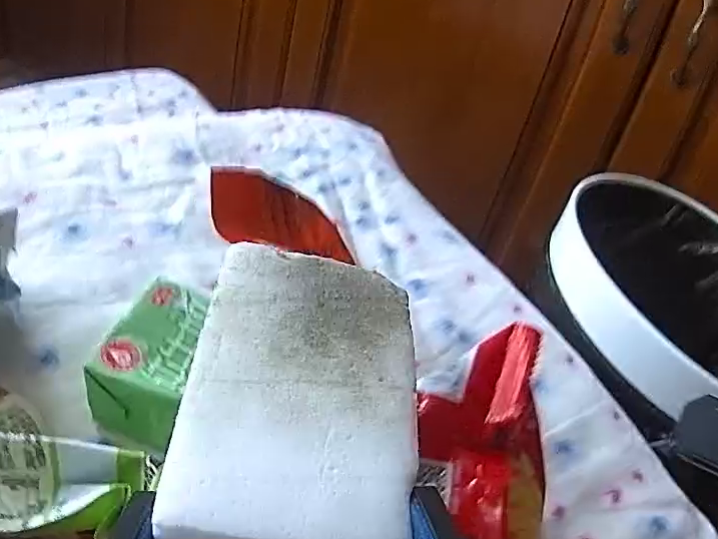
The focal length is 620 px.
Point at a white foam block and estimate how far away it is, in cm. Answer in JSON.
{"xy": [294, 459], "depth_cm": 11.5}
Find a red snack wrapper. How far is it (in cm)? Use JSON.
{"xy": [484, 441], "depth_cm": 16.5}
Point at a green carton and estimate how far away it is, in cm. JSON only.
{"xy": [138, 369], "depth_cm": 19.0}
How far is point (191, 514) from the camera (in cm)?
10.4
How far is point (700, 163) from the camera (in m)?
0.501
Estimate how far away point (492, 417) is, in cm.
16.2
